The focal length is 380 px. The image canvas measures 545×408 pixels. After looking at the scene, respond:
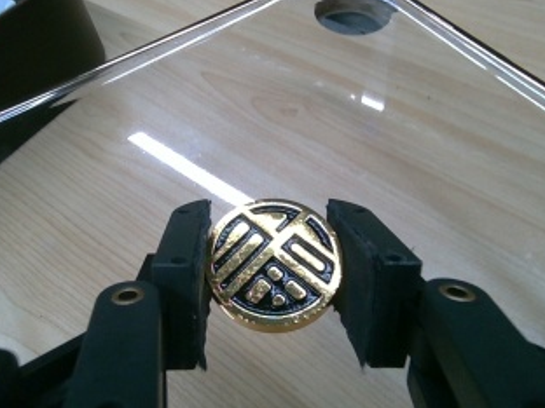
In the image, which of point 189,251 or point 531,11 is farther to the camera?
point 531,11

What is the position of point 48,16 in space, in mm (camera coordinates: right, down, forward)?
(-114, -96, 181)

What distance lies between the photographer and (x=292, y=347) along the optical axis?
0.504 ft

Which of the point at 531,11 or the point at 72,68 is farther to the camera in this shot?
the point at 531,11

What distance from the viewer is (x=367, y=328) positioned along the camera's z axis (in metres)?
0.077

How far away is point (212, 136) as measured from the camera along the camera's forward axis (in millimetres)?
207

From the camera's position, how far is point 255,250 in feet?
0.281

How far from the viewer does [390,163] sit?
0.198 meters

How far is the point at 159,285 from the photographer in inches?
2.76

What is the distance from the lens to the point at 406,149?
0.203 m

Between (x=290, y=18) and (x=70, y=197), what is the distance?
183 millimetres

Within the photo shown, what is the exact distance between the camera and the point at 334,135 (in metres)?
0.207

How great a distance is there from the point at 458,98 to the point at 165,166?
0.543 ft

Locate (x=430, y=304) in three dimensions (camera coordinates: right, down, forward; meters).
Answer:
(0.027, 0.017, 0.068)

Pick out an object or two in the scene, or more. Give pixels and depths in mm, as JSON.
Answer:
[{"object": "gold knob", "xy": [273, 264], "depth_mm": 84}]

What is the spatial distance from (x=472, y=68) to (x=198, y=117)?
0.162 metres

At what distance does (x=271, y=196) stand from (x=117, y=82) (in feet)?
0.415
